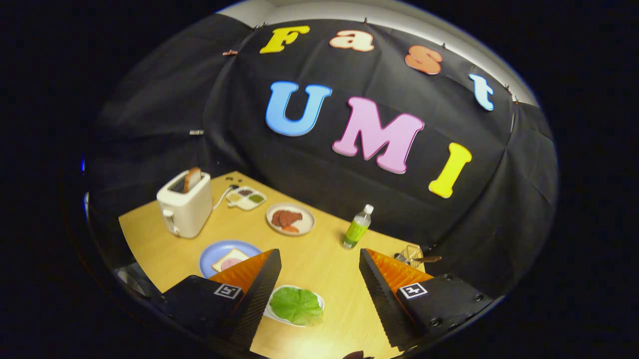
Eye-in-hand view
**The white tray at pixel (319, 301) is how far from the camera? Measure in centimeters.**
It's 33.8 centimetres away.

**In this picture, how far from the camera is the point at (310, 64)? Measure in centimeters.**
It's roughly 58.0 centimetres from the lens.

**Could you estimate how far the point at (411, 112) is from the camera? Measure in centimeters.**
That's 57.0 centimetres.

